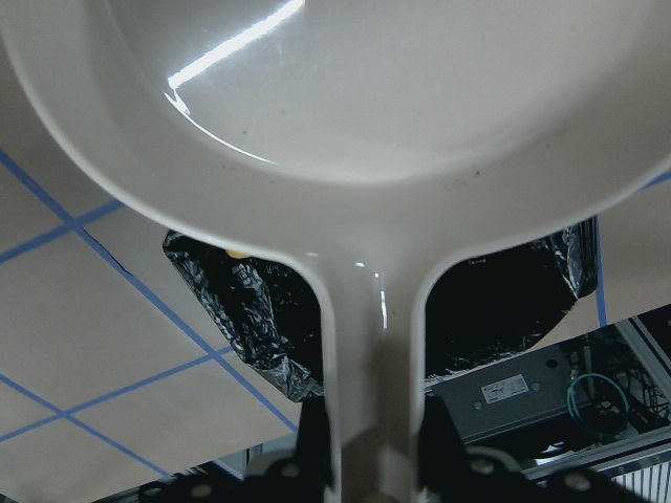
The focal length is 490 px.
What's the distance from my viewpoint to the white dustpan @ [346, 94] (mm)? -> 187 millimeters or so.
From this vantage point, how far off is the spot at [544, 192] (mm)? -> 153 millimeters, roughly.
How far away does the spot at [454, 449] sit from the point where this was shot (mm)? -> 123 millimeters, roughly.
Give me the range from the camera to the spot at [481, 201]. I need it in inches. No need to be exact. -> I'd say 6 inches.
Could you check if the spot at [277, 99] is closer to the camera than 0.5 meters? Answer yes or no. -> Yes
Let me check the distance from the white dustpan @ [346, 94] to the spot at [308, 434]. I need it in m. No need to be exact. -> 0.12 meters or so.
